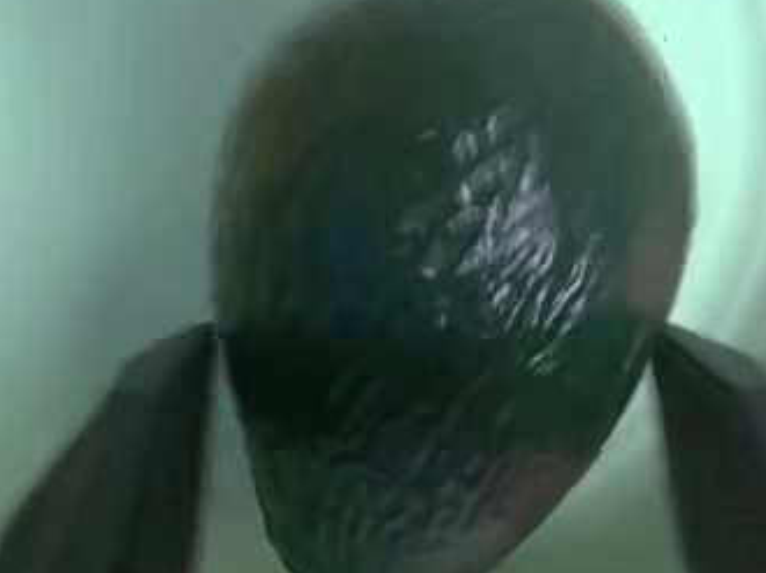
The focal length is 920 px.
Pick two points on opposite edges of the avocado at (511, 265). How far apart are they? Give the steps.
Real size: about 6.3 cm
Edge pixels: (220, 324), (691, 229)
Size in pixels = sqrt((691 - 220)^2 + (324 - 229)^2) = 480 px
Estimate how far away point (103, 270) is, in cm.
16.3
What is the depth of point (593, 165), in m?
0.107
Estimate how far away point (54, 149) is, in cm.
16.7
